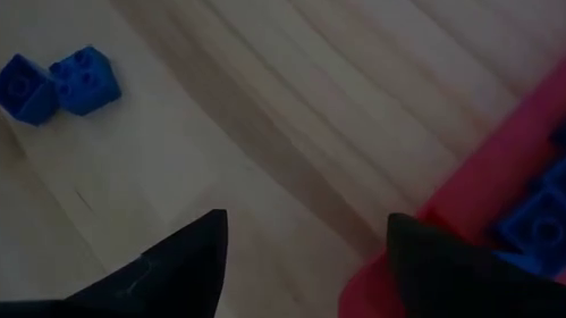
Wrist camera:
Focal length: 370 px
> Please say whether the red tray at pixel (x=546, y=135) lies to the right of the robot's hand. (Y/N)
Y.
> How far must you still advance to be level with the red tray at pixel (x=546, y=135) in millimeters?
103 mm.
